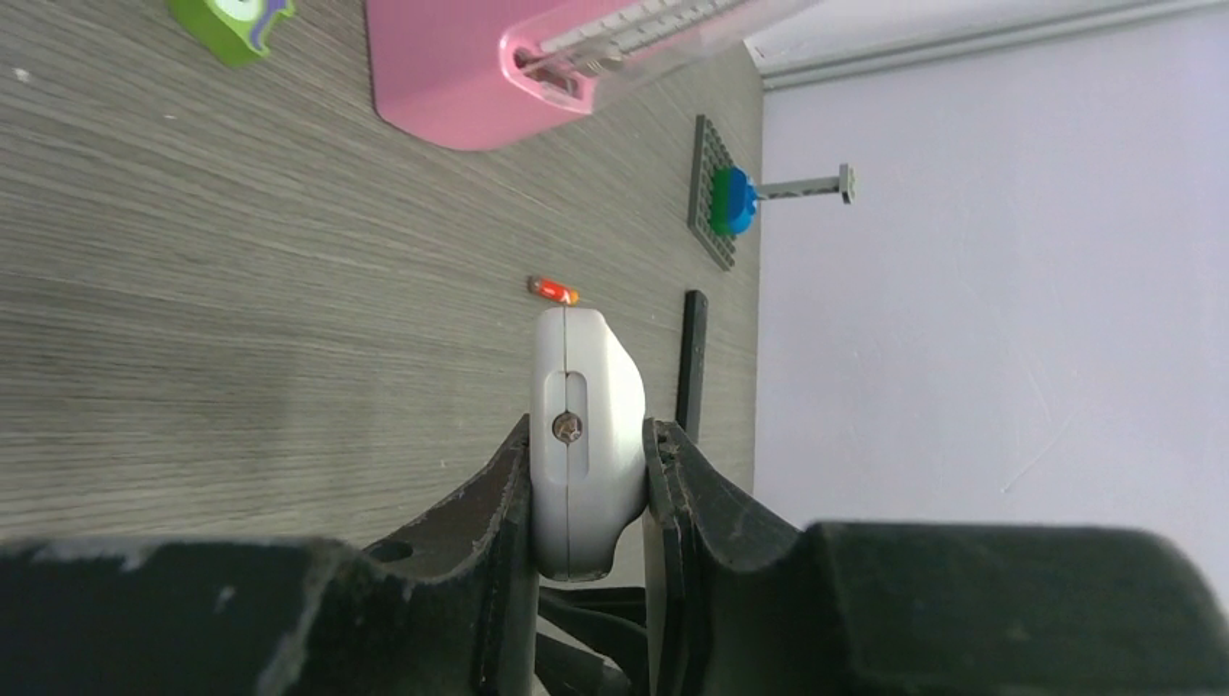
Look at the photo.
the remote observed depth - 4.4 inches.
the remote width - 0.8 inches.
length (the remote) - 1.9 inches.
